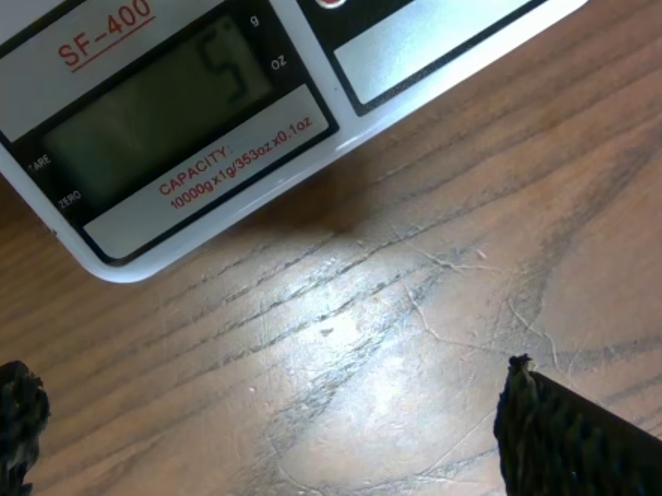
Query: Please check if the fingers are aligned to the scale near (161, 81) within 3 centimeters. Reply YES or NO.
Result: NO.
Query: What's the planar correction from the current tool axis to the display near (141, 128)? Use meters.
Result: Left 0.031 meters, then up 0.042 meters.
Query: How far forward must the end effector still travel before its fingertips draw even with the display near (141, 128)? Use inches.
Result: Approximately 1.6 inches.
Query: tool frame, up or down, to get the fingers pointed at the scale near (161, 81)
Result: Up.
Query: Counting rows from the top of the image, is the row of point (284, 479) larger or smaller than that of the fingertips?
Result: Larger.
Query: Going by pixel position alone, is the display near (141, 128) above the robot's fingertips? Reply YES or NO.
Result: YES.
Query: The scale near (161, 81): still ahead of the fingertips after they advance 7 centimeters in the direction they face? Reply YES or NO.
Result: NO.
